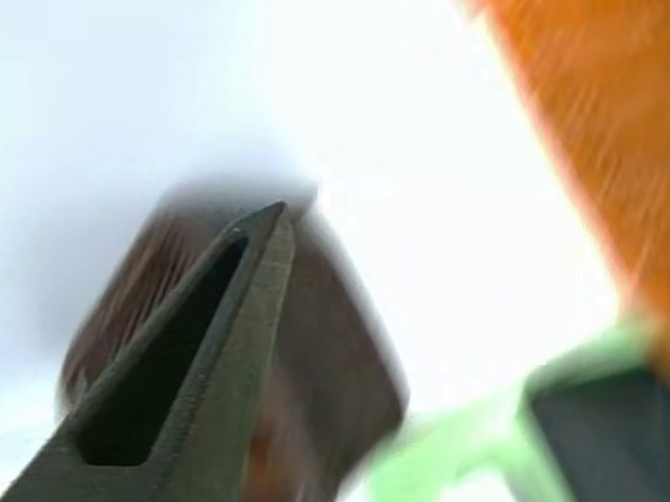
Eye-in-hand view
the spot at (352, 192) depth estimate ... 49.7 centimeters.
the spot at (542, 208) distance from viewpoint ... 37.3 centimeters.
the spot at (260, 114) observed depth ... 40.9 centimeters.
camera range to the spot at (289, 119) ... 42.5 centimeters.
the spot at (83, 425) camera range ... 8.2 centimeters.
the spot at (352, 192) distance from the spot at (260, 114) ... 10.6 centimeters.
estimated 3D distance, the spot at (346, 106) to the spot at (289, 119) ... 3.3 centimeters.
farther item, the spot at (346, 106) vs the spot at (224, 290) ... The spot at (346, 106).
